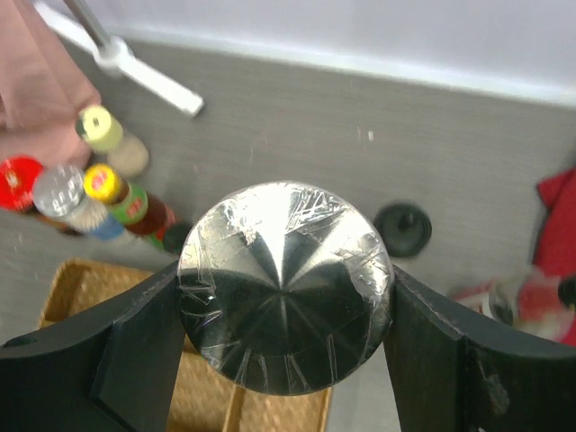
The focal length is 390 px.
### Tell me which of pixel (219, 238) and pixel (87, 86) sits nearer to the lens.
pixel (219, 238)

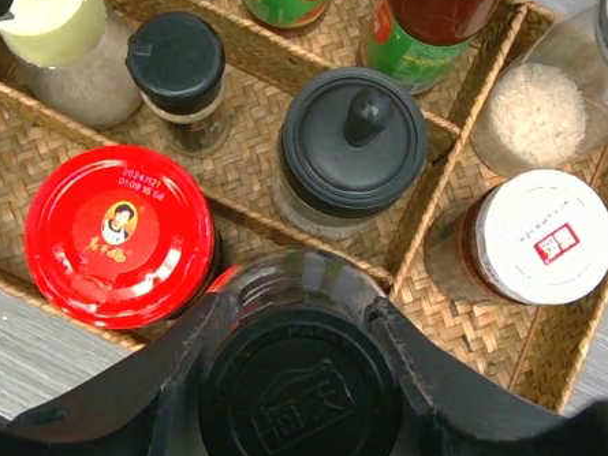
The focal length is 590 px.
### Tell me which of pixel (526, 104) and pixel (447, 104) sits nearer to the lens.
pixel (526, 104)

